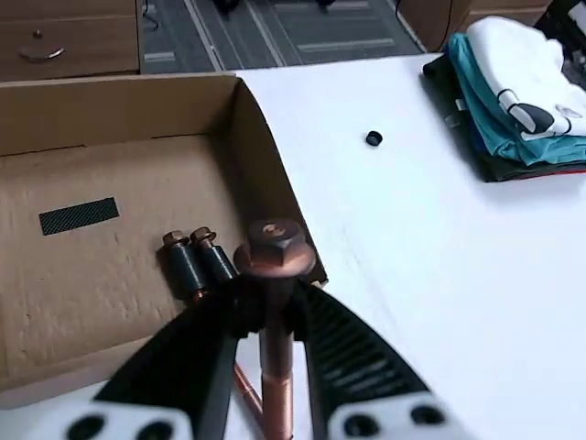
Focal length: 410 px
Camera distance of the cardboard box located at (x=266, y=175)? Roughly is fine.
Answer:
316 mm.
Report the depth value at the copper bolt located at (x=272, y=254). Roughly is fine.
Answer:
105 mm.
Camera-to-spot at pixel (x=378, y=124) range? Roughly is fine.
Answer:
434 mm.
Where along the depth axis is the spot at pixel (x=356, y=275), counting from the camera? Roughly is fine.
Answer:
338 mm.
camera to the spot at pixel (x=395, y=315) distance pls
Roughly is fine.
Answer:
328 mm.
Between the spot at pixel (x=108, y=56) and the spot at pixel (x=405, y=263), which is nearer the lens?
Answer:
The spot at pixel (x=405, y=263).
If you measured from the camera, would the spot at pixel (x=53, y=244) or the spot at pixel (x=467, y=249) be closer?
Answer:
The spot at pixel (x=53, y=244).
